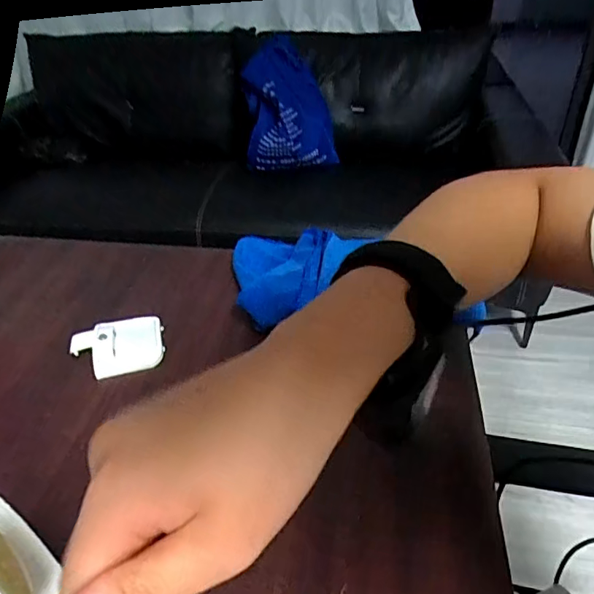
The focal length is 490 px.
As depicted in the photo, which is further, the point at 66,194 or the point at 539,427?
the point at 66,194

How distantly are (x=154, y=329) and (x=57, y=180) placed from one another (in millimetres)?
1558

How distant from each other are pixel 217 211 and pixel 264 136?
0.266m

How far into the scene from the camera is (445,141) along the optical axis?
6.278 feet

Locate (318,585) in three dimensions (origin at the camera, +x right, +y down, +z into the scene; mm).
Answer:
(13, 171, 293)

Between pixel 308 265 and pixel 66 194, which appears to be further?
pixel 66 194

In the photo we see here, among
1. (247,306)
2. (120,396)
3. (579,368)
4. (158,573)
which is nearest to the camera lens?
(158,573)

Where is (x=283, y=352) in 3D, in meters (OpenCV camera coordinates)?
(-0.006, 0.023, 0.208)

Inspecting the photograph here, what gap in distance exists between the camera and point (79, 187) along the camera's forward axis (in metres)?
1.821

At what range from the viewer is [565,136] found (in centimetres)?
242.3

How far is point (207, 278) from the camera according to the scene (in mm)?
559

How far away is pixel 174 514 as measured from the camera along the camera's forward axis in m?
0.153

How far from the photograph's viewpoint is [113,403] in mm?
422

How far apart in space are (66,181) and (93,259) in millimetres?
1401

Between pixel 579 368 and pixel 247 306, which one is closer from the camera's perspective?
pixel 247 306

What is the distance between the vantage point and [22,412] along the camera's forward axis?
0.414m

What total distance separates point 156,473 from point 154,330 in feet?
1.119

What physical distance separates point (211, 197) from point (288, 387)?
49.25 inches

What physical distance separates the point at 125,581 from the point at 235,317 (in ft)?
1.198

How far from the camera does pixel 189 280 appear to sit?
0.560 m

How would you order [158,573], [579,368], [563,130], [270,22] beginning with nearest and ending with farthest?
[158,573]
[579,368]
[270,22]
[563,130]

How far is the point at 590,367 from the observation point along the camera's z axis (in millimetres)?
1307

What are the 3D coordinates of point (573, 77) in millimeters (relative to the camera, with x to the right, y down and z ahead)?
(1137, -900, 2025)
